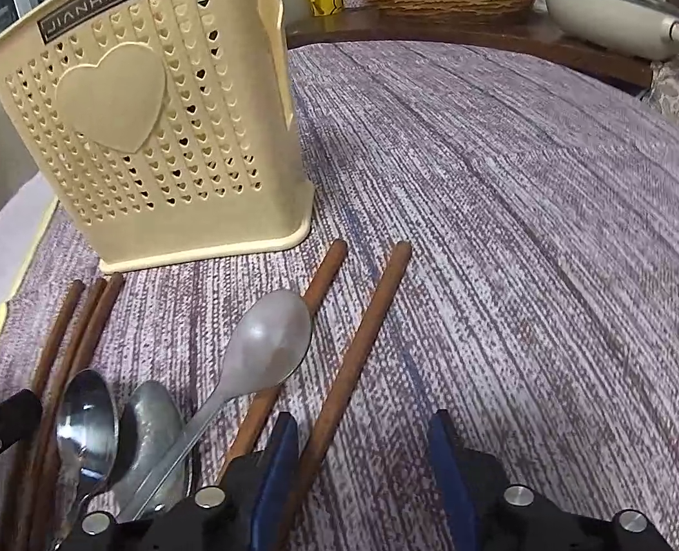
how far away is pixel (x=188, y=111) from the camera in this shot
Reply in plain English.
Roughly 5.7 inches from the viewpoint.
Tell which is farther away: pixel (x=465, y=190) or pixel (x=521, y=399). Reply in plain English.
pixel (x=465, y=190)
For this image, determine the depth of pixel (x=55, y=291). Reply in plain English.
Roughly 8.3 inches.
Find how much deeper pixel (x=406, y=58) is than pixel (x=195, y=214) in this image. Reply in plain English.
Just about 9.6 inches.
Let me check the distance from pixel (x=188, y=111) to pixel (x=55, y=291). Reply in plain English.
About 6.2 inches.
Estimate, in the real 3D scene, the distance from pixel (x=521, y=399) to pixel (x=635, y=62). Reply in plain English.
Somewhere around 27.4 inches.
